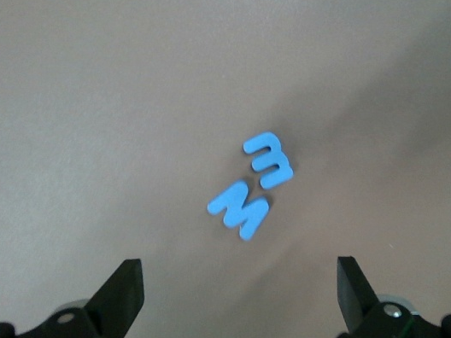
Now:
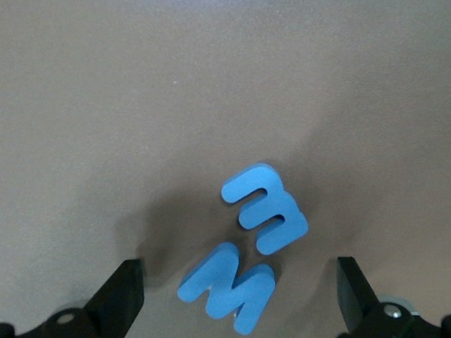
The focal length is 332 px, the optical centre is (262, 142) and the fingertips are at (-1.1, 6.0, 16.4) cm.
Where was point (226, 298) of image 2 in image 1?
[237, 214]
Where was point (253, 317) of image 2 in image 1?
[252, 229]
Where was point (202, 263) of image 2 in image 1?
[225, 190]
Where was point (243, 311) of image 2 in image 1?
[246, 224]
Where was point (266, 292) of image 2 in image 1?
[263, 213]
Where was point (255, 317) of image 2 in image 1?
[254, 229]
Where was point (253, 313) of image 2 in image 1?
[252, 226]
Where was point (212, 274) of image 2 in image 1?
[230, 198]
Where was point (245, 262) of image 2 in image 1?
[252, 192]
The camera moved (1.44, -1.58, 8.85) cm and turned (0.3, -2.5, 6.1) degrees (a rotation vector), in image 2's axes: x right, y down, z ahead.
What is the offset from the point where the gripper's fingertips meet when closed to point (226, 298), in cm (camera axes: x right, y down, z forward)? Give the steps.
In image 1: (237, 214)
Lens distortion: small
Corrected for the turn = (237, 214) rotated by (-0.3, 2.5, -6.1) degrees = (259, 217)
Disparity in y = 217 - 298 = -81 px
Pixels from centre = 217 - 142 = 75 px
Depth = (focal length * move down - pixels from centre * move ahead) / disparity = (332 * (-1.58) - 75 * 8.85) / (-81) = (-524.56 - 663.75) / (-81) = -1188.31 / (-81) = 14.7 cm
Right of the camera = (x - centre x) * depth / focal length = (226 - 262) * 14.7 / 332 = -1.6 cm
Down from the camera = (y - centre y) * depth / focal length = (298 - 142) * 14.7 / 332 = 6.9 cm
Offset = (right, down, depth) - fingertips = (-1.6, 6.9, 14.7) - (-1.1, 6.0, 16.4) = (-0.5, 0.9, -1.7) cm
Between the fingers? yes
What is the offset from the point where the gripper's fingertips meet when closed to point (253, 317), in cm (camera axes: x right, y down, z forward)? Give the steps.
In image 1: (252, 229)
Lens distortion: small
Corrected for the turn = (252, 229) rotated by (-0.3, 2.5, -6.1) degrees = (276, 231)
Disparity in y = 231 - 317 = -86 px
Pixels from centre = 231 - 142 = 89 px
Depth = (focal length * move down - pixels from centre * move ahead) / disparity = (332 * (-1.58) - 89 * 8.85) / (-86) = (-524.56 - 787.65) / (-86) = -1312.21 / (-86) = 15.3 cm
Right of the camera = (x - centre x) * depth / focal length = (253 - 262) * 15.3 / 332 = -0.4 cm
Down from the camera = (y - centre y) * depth / focal length = (317 - 142) * 15.3 / 332 = 8.1 cm
Offset = (right, down, depth) - fingertips = (-0.4, 8.1, 15.3) - (-1.1, 6.0, 16.4) = (0.7, 2.1, -1.1) cm
Between the fingers? no
